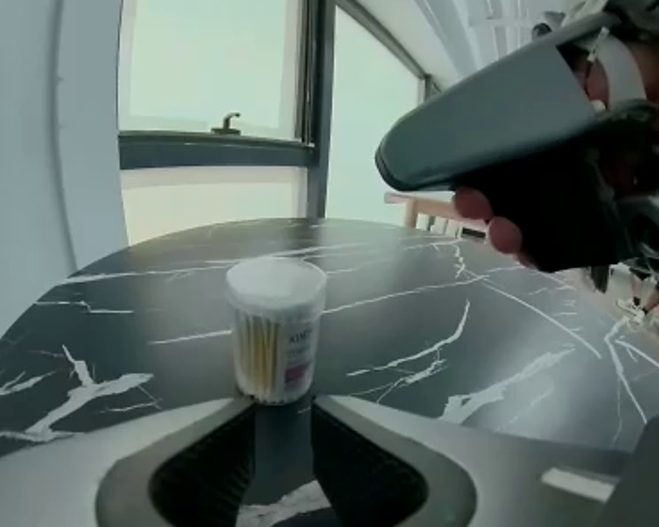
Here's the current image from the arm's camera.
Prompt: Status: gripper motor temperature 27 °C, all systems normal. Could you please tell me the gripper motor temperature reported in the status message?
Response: 27 °C

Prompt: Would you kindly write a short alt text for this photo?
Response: A gripper faces a clear tub of cotton swabs on a dark marbled table, with a hand holding a device nearby.

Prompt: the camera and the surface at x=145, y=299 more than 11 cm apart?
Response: Yes.

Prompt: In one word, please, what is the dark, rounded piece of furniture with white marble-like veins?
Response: Table

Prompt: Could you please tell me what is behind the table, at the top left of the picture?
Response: It is a window with a dark frame.

